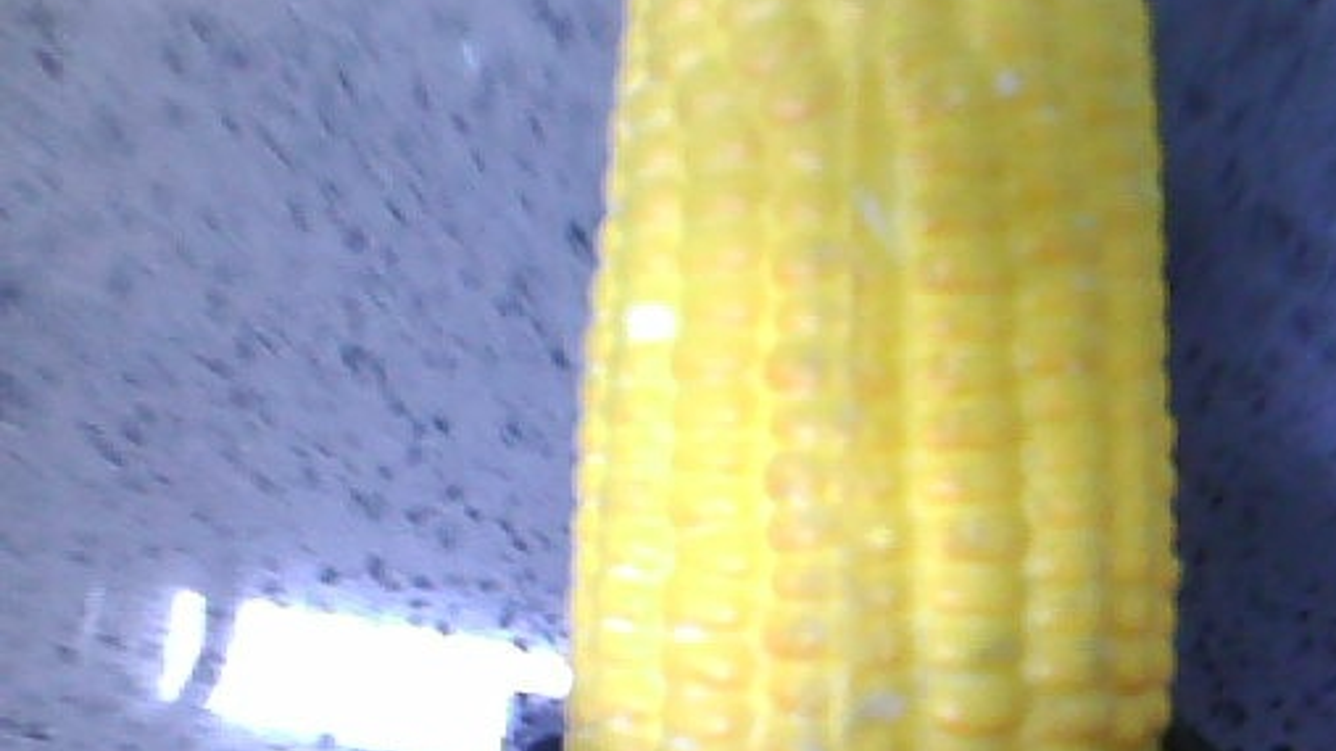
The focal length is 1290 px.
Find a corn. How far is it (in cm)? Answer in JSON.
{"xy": [876, 570], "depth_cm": 8.6}
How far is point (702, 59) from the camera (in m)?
0.094
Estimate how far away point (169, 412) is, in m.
0.157
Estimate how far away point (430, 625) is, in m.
0.156
